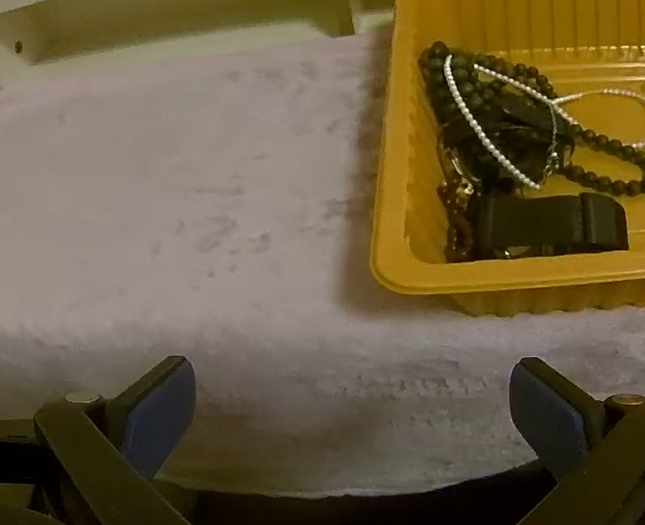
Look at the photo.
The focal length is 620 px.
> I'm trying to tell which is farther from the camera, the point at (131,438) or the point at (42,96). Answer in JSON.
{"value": "point at (42,96)"}
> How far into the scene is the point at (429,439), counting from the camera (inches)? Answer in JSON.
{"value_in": 12.2}
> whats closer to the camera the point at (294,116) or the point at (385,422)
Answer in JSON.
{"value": "point at (385,422)"}
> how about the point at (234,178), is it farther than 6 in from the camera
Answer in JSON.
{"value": true}
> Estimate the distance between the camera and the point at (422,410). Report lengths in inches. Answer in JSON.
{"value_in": 11.7}
